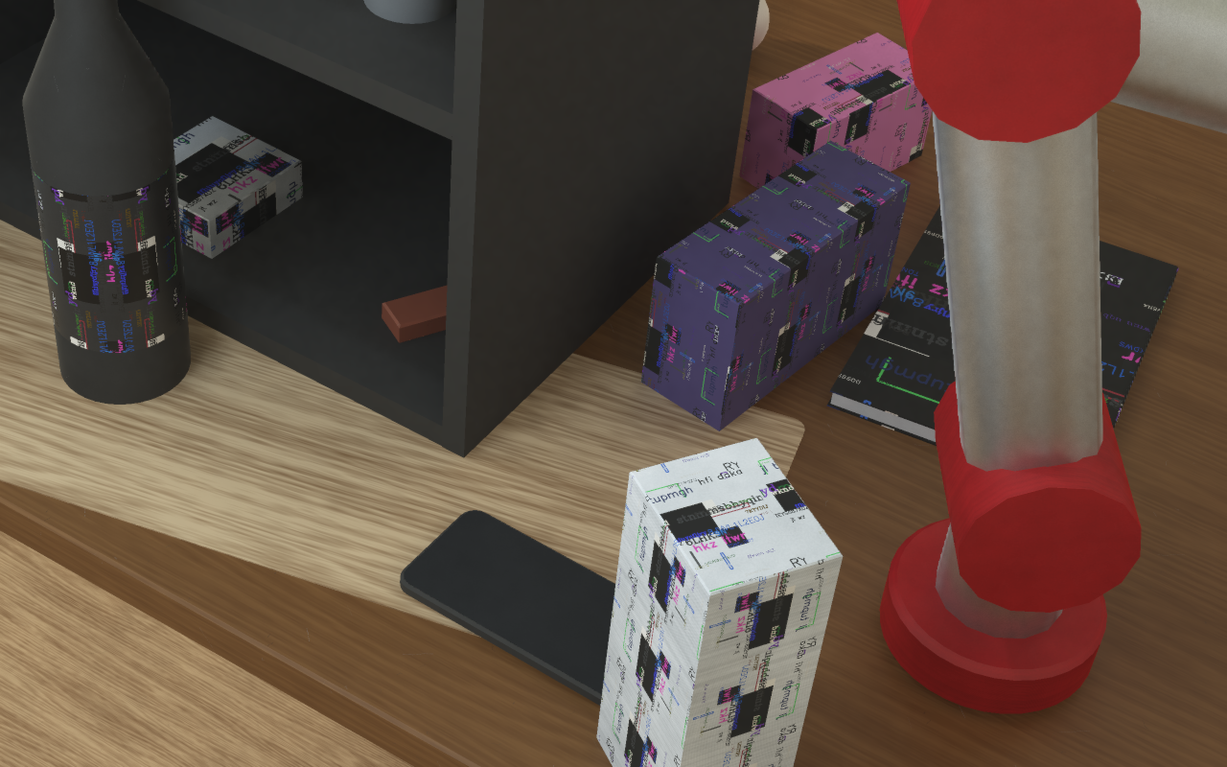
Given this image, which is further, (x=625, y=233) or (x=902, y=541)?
(x=625, y=233)

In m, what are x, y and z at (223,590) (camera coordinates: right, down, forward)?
(-0.207, 0.110, 1.031)

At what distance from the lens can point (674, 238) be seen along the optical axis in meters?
1.264

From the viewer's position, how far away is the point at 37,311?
1.183 meters

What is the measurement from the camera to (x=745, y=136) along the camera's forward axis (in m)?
1.388

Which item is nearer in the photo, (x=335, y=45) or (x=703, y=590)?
(x=703, y=590)

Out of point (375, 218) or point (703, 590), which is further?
point (375, 218)

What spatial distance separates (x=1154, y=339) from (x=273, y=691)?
118.7 cm

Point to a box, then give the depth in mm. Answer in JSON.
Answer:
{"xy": [230, 184], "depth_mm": 1218}

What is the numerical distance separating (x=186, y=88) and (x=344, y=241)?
0.202 metres

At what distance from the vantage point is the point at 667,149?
3.908 ft

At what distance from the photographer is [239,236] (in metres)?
1.223

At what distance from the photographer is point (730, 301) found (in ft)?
3.581

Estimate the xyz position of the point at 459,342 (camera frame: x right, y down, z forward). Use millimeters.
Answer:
(-84, -22, 1065)

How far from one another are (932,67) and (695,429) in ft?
1.412

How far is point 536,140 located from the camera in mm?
1029

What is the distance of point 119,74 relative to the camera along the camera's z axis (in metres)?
1.001

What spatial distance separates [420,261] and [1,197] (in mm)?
272
